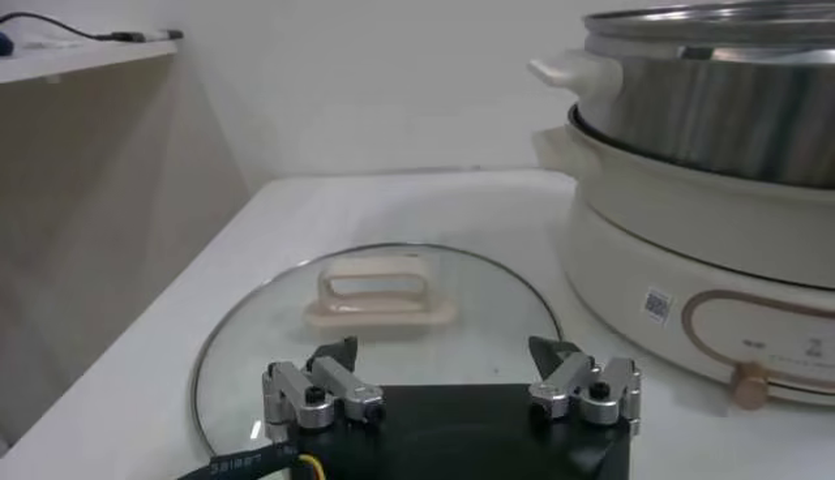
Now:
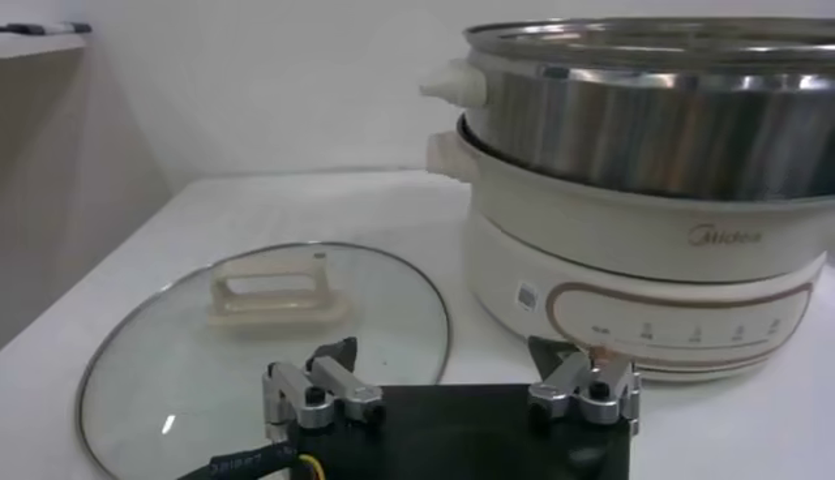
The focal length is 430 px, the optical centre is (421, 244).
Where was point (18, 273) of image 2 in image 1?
[110, 268]
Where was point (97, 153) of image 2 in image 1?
[183, 154]
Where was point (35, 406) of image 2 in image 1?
[154, 399]
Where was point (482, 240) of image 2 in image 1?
[598, 242]
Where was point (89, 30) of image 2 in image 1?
[181, 37]
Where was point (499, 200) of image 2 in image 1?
[627, 198]
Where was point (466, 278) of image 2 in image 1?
[569, 282]
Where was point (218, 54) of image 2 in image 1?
[301, 55]
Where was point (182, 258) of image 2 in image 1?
[271, 257]
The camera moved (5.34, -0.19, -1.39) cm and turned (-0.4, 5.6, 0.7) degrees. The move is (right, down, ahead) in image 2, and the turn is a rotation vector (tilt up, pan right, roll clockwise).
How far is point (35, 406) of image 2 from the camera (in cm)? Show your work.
Match in image 1: (154, 399)
Lens distortion: small
Without the rotation = (154, 399) rotated by (0.4, -5.6, -0.7) degrees = (95, 410)
Shift in x = 95 − 35 = 60 px
Pixels from centre = 95 − 421 = -326 px
Depth = (focal length × move right − pixels from centre × move ahead) / shift = (430 × 5.34 − (-326) × (-1.39)) / 60 = (2296.2 − 453.14) / 60 = 1843.06 / 60 = 30.7 cm
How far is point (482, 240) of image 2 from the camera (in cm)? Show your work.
Match in image 1: (598, 242)
Lens distortion: small
Without the rotation = (598, 242) rotated by (0.4, -5.6, -0.7) degrees = (551, 237)
Shift in x = 551 − 482 = 69 px
Pixels from centre = 551 − 421 = 130 px
Depth = (focal length × move right − pixels from centre × move ahead) / shift = (430 × 5.34 − 130 × (-1.39)) / 69 = (2296.2 − (-180.7)) / 69 = 2476.9 / 69 = 35.9 cm
